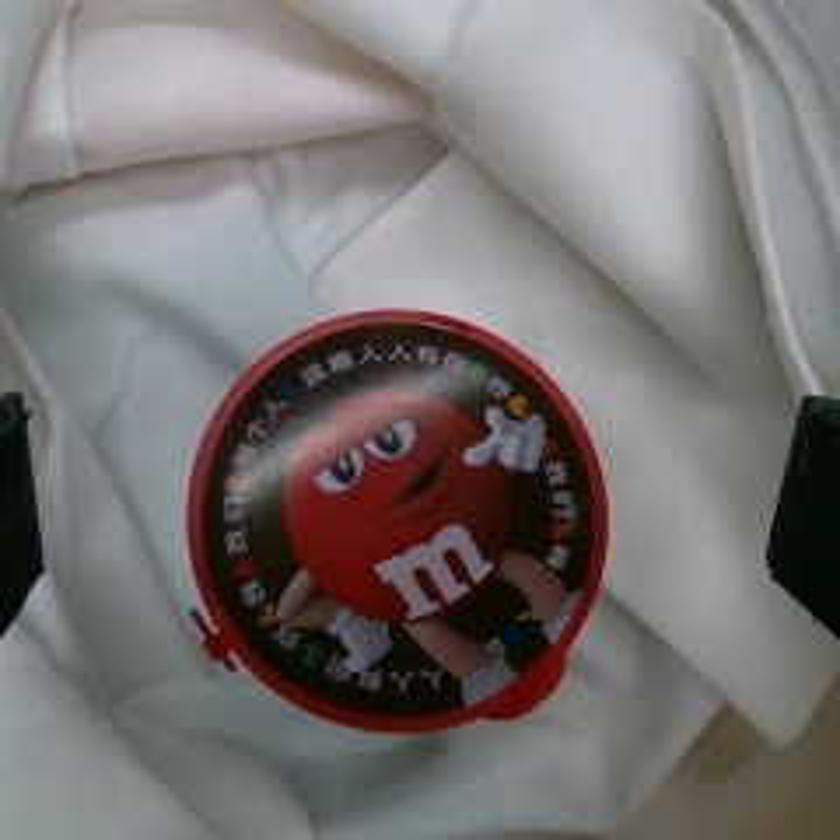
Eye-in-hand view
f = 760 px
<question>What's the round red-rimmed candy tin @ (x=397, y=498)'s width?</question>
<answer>0.063 metres</answer>
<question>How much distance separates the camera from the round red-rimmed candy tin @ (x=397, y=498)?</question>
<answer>0.113 metres</answer>
